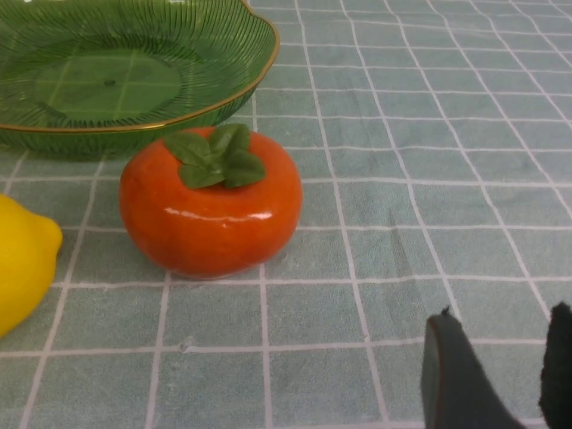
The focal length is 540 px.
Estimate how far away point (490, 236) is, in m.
0.314
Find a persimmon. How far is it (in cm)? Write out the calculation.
Location: (212, 192)
Endpoints: (126, 229), (297, 172)
Size in the image = √((297 - 126)² + (229 - 172)²) = 180 px
Physical size ≈ 8.6 cm
Distance = focal length × physical size / size in the image = 540 × 8.6 / 180 = 25.8 cm
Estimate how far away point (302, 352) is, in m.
0.248
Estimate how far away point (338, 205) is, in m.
0.324
